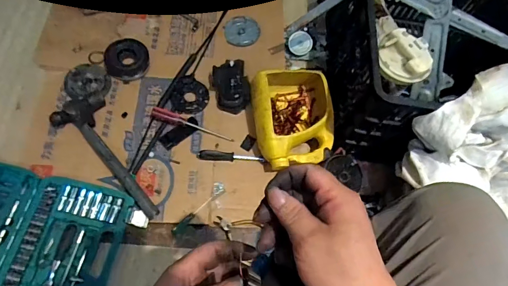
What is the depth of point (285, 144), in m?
0.78
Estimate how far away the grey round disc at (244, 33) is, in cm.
99.6
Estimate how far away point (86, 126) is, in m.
0.77
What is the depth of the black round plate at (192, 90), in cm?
89.8
